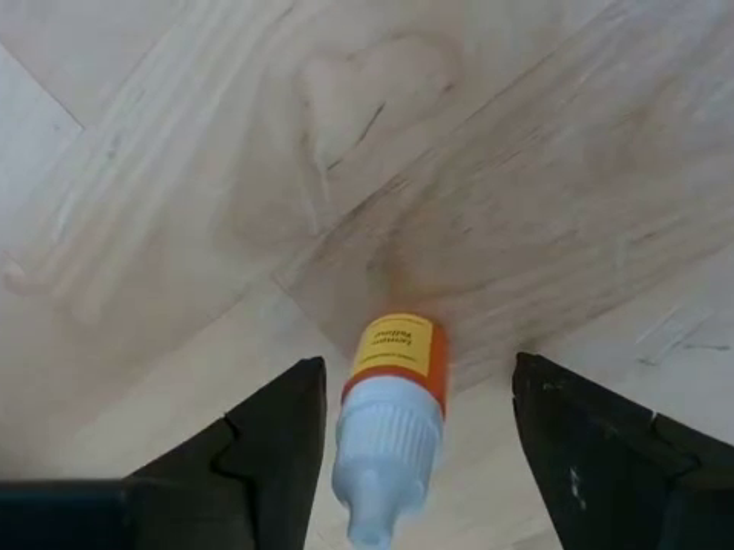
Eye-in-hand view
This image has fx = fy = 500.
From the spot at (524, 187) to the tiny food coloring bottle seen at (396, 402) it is 45 mm.
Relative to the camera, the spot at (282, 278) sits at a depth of 108 mm.
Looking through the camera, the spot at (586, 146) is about 87 mm away.
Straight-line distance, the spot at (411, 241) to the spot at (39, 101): 81 mm.
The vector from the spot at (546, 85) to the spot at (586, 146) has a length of 13 mm.
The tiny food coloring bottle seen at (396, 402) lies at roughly 85 mm from the camera.
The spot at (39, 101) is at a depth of 101 mm.
